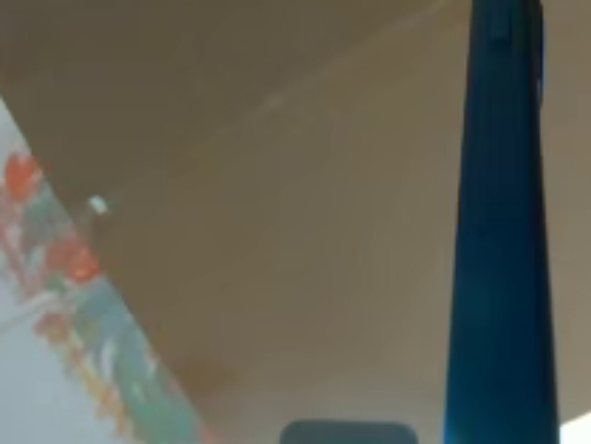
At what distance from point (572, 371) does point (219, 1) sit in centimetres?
46.7

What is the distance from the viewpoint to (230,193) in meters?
0.906

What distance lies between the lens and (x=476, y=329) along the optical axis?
8.2 cm

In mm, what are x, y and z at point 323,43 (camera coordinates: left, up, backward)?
(-27, 159, -830)

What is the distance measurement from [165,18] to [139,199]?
0.585ft

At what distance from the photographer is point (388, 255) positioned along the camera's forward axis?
2.839 feet

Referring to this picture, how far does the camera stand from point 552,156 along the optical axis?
0.782 meters

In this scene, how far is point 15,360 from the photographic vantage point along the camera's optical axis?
8.547 ft

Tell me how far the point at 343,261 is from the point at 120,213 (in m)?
0.228

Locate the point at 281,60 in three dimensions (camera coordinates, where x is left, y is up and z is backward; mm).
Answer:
(9, 145, -848)

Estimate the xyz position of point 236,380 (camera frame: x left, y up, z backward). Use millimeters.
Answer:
(53, -157, -960)

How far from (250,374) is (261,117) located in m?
0.261

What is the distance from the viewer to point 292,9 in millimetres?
830

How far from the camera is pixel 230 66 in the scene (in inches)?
34.19

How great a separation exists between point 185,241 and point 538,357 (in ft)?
2.853

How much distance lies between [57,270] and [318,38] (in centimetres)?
192.8

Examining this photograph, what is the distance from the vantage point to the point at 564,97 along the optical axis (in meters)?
0.764

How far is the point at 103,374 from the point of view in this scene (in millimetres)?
2646
